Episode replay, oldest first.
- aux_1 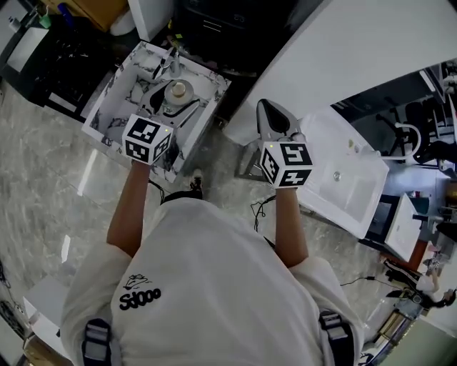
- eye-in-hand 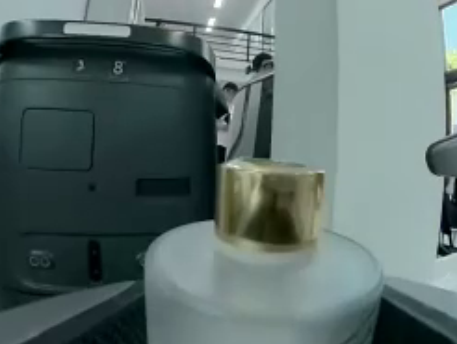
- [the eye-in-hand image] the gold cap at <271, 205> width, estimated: 3 centimetres
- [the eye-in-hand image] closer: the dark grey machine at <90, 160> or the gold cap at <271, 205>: the gold cap
